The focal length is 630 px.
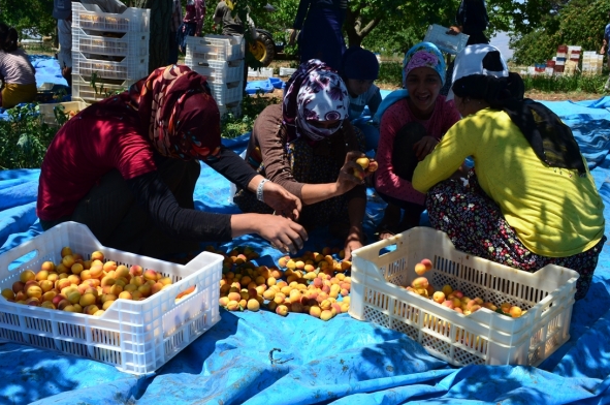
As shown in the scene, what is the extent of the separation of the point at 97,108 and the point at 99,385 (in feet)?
4.26

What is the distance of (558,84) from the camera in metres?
12.6

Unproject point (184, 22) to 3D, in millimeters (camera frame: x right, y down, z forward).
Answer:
(-1900, -2834, 9826)

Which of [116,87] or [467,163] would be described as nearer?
[467,163]

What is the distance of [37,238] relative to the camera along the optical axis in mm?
2897

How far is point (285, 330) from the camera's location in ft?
9.72

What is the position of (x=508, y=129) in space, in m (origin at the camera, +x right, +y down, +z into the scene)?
(0.93, -0.33, 2.90)

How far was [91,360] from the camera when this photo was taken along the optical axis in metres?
2.48

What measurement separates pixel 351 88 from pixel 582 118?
432 centimetres

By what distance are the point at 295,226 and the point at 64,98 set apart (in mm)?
6361

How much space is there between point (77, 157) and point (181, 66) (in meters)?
0.64

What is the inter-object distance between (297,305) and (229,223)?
25.1 inches

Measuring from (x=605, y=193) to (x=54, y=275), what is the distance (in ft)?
13.4

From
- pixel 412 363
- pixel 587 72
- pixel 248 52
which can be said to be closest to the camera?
pixel 412 363

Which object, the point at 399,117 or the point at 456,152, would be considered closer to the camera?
the point at 456,152

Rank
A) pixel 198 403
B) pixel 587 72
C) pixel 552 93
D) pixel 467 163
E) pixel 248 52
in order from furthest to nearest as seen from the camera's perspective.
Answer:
pixel 587 72, pixel 552 93, pixel 248 52, pixel 467 163, pixel 198 403

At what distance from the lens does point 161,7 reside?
22.2ft

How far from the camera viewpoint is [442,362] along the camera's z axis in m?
2.67

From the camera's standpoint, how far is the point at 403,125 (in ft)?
12.7

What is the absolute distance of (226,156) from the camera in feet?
11.0

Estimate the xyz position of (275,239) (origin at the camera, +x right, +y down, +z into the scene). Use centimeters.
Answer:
(-13, 15, 263)

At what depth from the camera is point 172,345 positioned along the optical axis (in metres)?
2.56

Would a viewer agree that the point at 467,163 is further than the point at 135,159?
Yes
